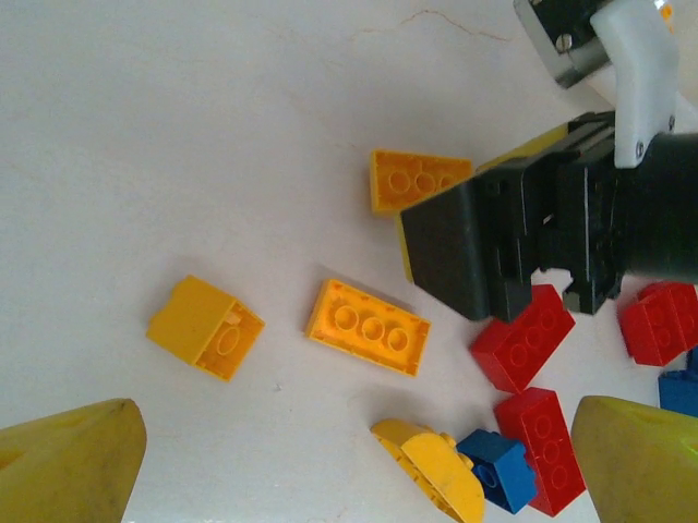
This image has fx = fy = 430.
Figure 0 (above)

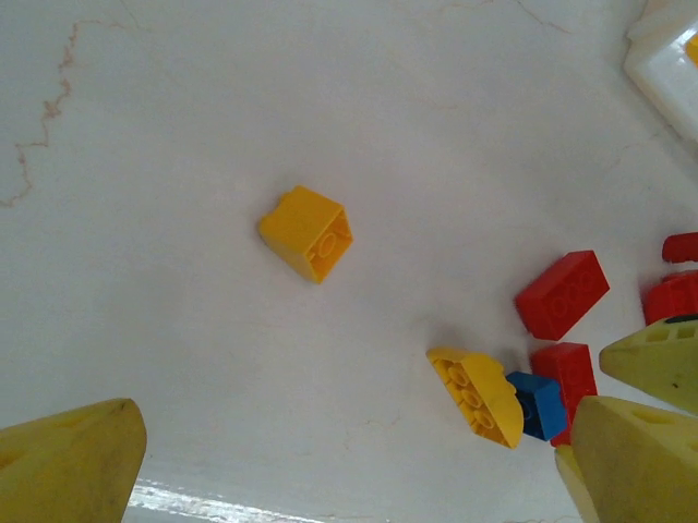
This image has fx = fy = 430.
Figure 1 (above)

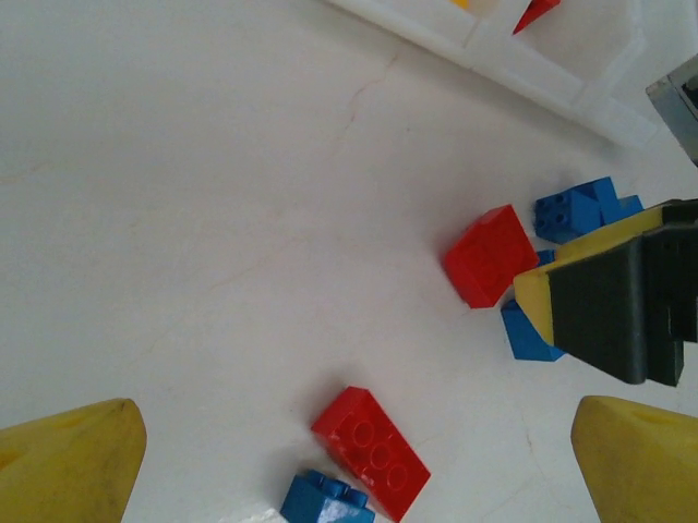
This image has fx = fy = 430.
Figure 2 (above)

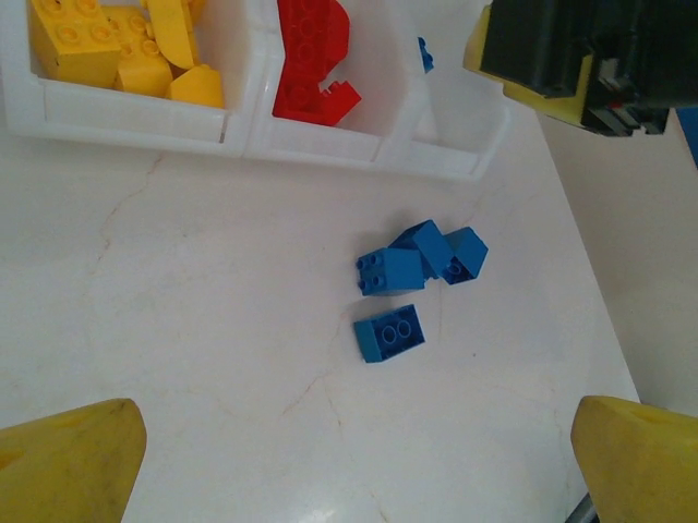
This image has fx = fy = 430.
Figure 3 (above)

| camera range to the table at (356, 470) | 299 millimeters |
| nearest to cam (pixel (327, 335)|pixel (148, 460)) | pixel (148, 460) |
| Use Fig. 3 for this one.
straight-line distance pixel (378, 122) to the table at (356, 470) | 257 millimeters |
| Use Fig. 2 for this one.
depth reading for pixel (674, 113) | 171 millimeters |
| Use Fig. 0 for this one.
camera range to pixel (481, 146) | 279 millimeters |
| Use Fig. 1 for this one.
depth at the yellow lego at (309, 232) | 196 millimeters |
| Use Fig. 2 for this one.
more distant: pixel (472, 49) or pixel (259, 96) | pixel (472, 49) |
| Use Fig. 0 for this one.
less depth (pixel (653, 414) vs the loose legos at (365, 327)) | pixel (653, 414) |
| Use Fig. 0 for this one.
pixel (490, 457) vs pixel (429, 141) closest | pixel (490, 457) |
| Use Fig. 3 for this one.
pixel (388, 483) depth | 312 millimeters |
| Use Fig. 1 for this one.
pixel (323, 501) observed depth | 220 millimeters |
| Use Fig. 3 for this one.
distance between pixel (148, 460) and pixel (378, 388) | 163 millimeters |
